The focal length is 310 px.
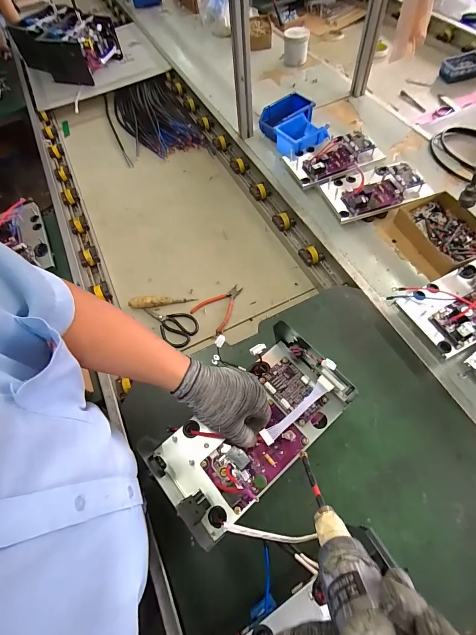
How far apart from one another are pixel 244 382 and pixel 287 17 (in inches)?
91.84

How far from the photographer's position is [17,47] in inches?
58.04

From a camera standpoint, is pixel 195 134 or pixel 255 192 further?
pixel 195 134

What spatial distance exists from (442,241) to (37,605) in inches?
35.95

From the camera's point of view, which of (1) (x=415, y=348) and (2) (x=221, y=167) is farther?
(2) (x=221, y=167)

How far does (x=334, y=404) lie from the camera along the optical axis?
0.48 meters

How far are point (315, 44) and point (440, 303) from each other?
1593 millimetres

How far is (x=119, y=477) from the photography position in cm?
31.9

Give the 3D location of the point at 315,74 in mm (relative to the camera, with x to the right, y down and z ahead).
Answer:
(315, -987, 1278)

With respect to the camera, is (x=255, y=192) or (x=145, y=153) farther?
(x=145, y=153)

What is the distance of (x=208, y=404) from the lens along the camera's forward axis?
374 millimetres

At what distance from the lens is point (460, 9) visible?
1.67m

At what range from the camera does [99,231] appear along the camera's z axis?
99.0 cm

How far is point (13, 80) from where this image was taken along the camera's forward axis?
1425 mm

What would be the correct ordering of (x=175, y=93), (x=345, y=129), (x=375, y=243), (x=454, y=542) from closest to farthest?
(x=454, y=542) < (x=375, y=243) < (x=345, y=129) < (x=175, y=93)

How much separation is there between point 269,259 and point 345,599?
2.642 feet

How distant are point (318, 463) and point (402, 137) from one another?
1050 mm

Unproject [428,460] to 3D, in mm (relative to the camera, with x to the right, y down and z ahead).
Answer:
(342, 257, 565)

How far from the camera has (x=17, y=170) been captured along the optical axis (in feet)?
4.78

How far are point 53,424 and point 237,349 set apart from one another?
1.502ft

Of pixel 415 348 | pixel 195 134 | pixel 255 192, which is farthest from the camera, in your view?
pixel 195 134

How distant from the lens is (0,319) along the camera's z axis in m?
0.27

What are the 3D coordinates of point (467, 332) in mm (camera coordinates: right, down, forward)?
(441, 29, 605)
